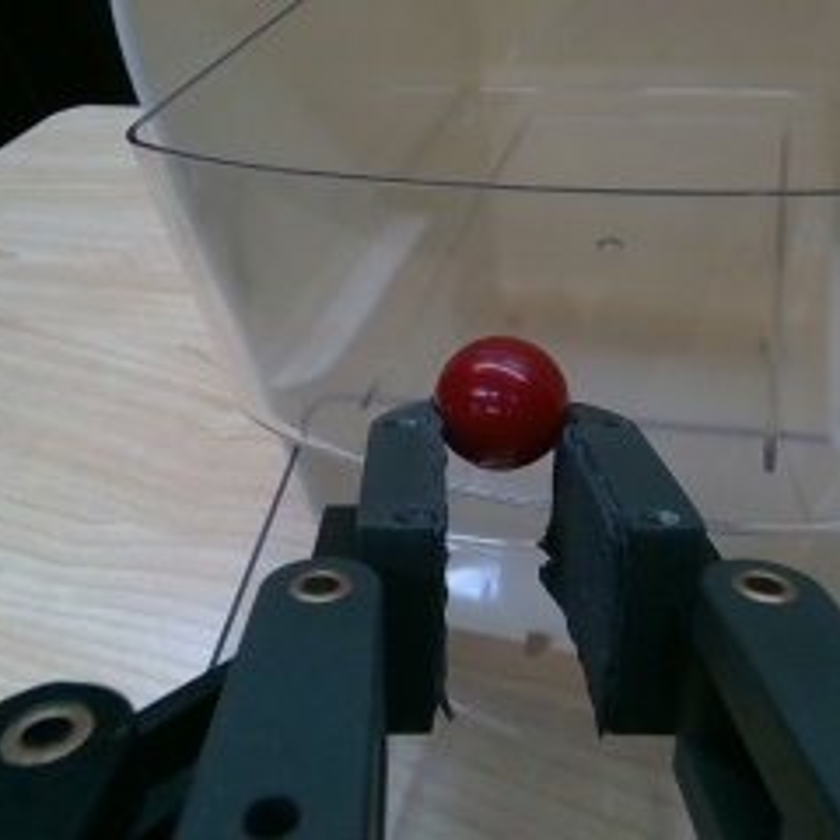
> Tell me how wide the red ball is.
1.9 cm
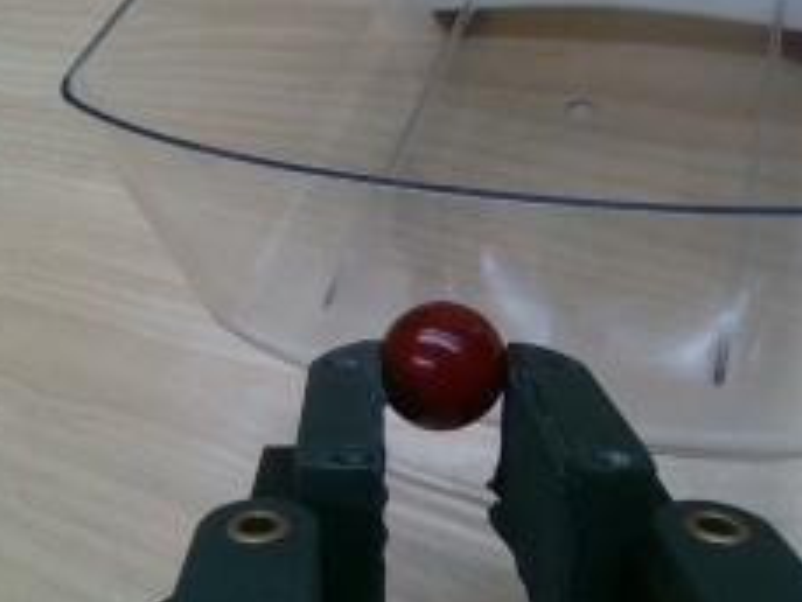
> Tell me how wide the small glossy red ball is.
1.7 cm
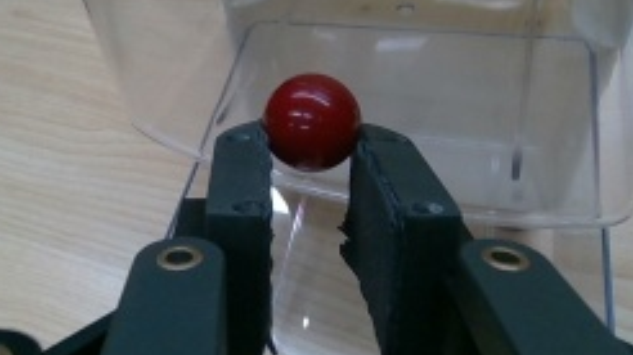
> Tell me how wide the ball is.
1.9 cm
